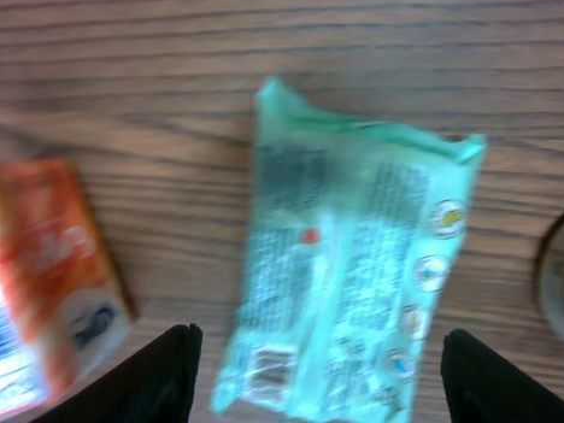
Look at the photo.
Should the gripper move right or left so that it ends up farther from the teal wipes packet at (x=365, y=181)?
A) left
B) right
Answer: A
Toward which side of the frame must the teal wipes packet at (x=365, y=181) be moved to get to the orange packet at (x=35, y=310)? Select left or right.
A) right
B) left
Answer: B
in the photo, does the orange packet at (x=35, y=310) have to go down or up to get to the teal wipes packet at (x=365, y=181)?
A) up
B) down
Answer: A
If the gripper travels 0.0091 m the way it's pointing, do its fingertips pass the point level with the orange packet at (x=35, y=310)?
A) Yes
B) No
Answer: B
